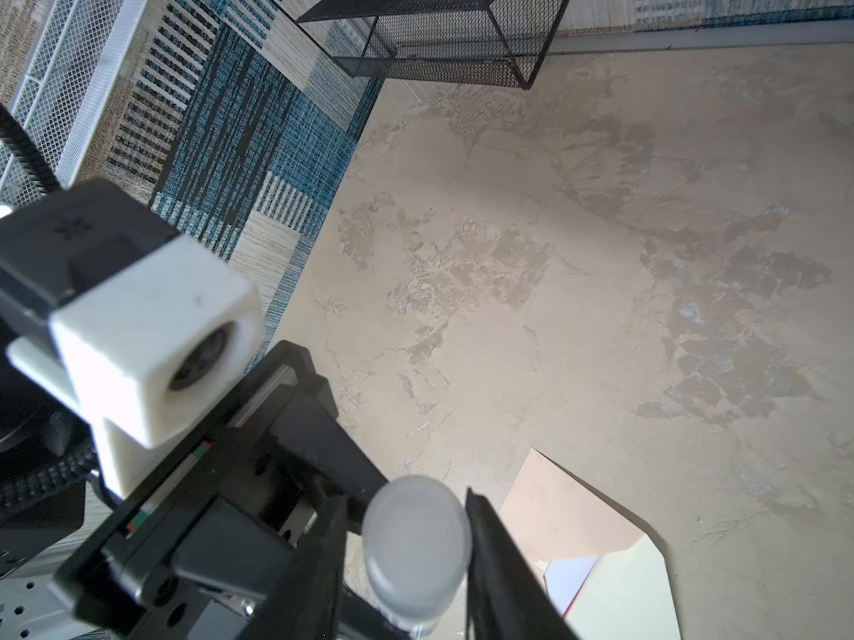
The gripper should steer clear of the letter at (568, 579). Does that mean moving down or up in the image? up
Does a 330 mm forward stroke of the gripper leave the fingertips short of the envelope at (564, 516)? no
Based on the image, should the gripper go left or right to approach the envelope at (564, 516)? right
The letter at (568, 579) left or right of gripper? right
